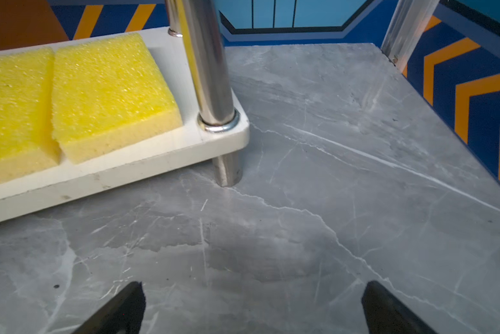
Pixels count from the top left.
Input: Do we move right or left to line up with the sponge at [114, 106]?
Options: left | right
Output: left
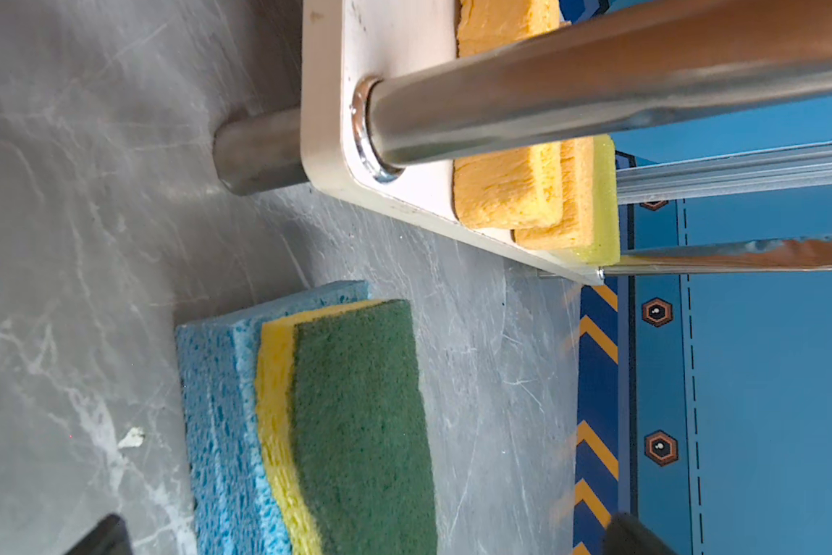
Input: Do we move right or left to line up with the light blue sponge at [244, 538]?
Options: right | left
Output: left
